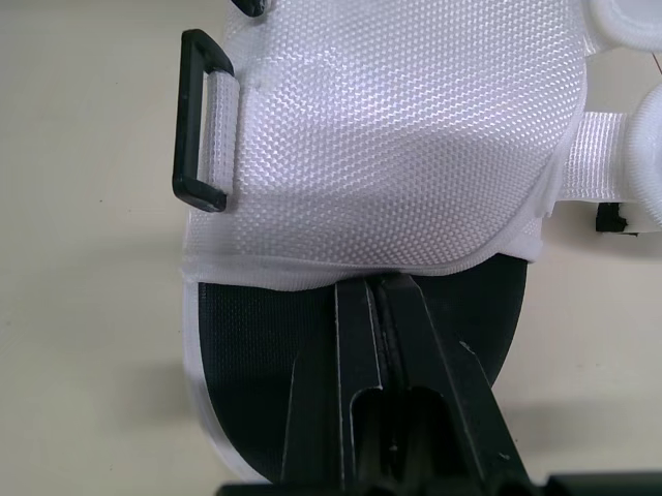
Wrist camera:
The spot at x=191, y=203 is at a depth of 7.5cm.
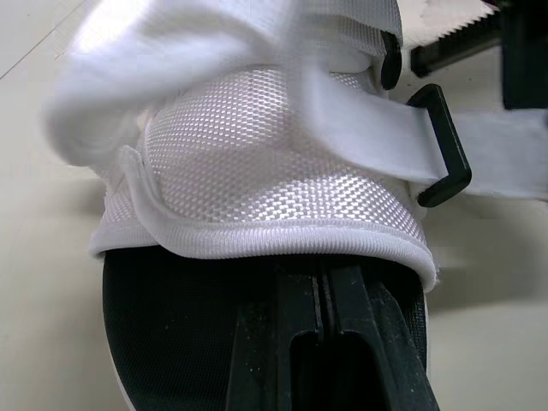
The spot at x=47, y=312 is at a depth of 11.8cm.
